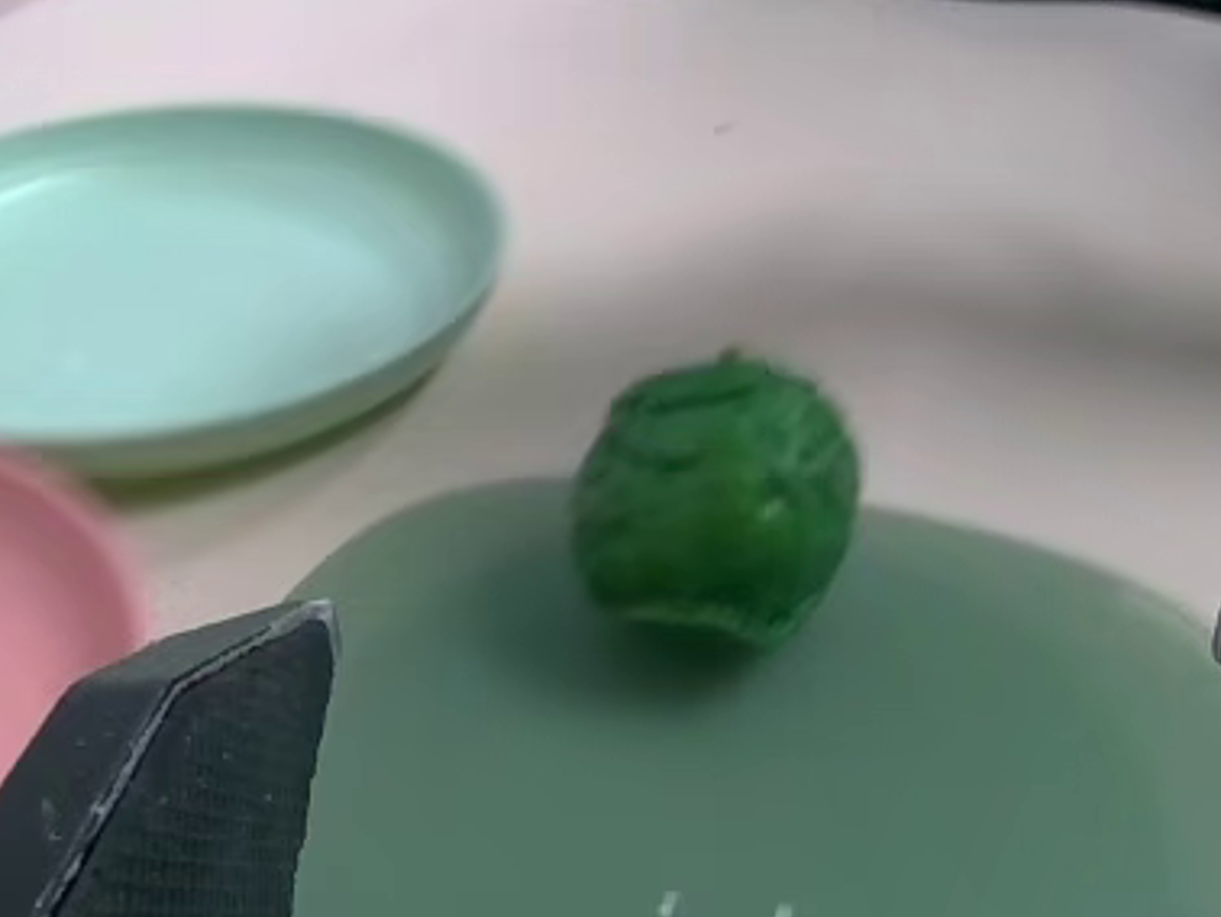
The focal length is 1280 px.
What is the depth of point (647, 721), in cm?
24.6
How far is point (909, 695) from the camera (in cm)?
25.2
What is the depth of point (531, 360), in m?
0.354
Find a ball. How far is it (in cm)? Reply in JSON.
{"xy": [718, 498], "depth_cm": 23.0}
